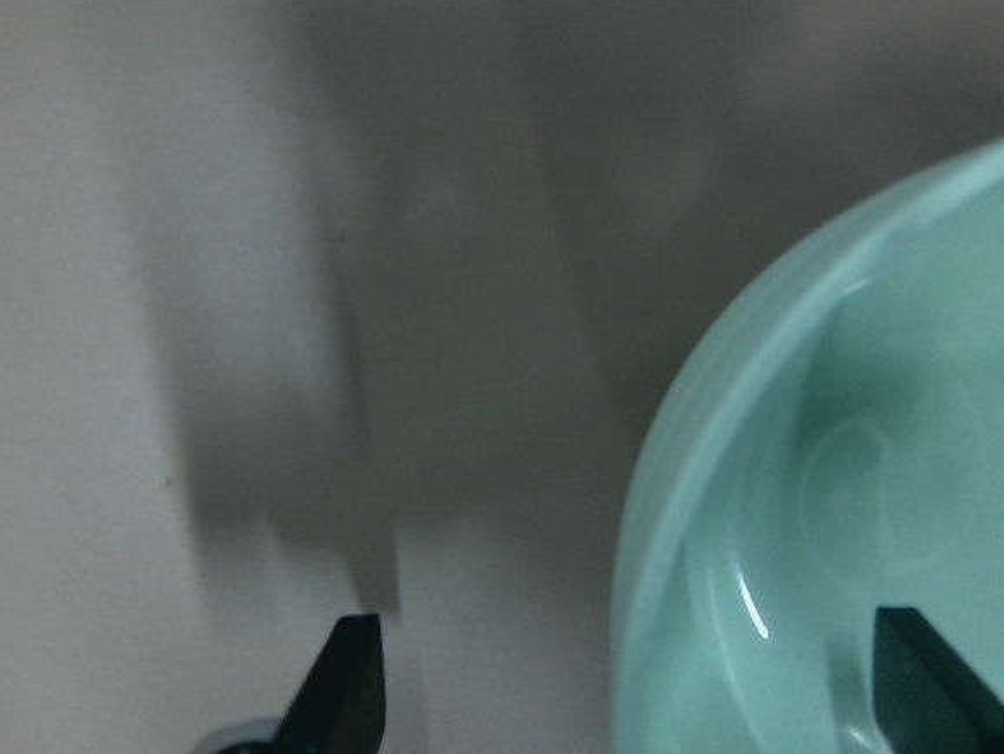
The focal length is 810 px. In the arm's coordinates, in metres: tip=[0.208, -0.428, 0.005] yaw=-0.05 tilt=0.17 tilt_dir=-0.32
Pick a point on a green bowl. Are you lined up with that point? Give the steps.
Green bowl: pixel (886, 428)
Where the gripper would land: (623, 629)
Gap right in the image ≈ 0.055 m
Gap up in the image ≈ 0.038 m
Image right, in the arm's axes = (cos(yaw), sin(yaw)) = (cos(-0.05), sin(-0.05)) = (0.999, -0.050)
Image up, in the arm's axes = (-sin(yaw), cos(yaw)) = (0.050, 0.999)
Move = gap right · image right + gap up · image up = 0.055 · (0.999, -0.050) + 0.038 · (0.050, 0.999) = (0.057, 0.035) m
Goal = tip + move = (0.208, -0.428) + (0.057, 0.035) = (0.265, -0.393) m
Length of the move = √(0.057² + 0.035²) = 0.067 m
Lined up (within 0.02 m)? 0.067 ≥ 0.02, so no
